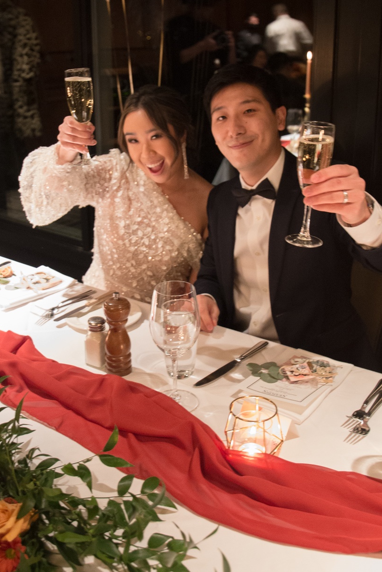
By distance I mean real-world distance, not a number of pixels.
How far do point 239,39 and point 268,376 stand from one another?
5.42 feet

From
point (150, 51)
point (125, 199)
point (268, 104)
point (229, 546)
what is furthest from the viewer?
point (150, 51)

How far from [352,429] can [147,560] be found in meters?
0.49

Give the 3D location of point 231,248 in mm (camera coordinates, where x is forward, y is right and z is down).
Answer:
(2008, 123, -115)

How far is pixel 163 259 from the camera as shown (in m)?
2.40

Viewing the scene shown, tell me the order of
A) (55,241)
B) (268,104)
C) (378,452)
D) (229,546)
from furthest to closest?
(55,241) > (268,104) > (378,452) > (229,546)

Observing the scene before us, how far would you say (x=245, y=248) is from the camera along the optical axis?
6.59ft

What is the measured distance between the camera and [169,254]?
2.40 meters

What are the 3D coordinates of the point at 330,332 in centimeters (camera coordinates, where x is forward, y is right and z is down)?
(194, 40, 13)

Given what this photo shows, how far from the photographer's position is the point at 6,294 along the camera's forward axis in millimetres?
1882

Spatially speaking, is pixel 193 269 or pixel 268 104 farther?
pixel 193 269

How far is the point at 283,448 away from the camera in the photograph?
1.20m

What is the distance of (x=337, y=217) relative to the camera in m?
1.68

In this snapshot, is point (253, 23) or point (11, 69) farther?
point (11, 69)

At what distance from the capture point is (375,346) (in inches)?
82.0

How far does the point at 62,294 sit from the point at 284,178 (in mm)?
736

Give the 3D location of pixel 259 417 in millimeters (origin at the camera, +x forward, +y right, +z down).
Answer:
(1203, 122, 231)

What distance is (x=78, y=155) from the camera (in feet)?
7.54

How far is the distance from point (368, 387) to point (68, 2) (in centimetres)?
266

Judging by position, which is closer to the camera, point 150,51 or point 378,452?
point 378,452

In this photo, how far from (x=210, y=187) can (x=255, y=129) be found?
50 cm

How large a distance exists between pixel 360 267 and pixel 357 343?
0.24 metres

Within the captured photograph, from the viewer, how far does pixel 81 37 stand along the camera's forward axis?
3.07 metres
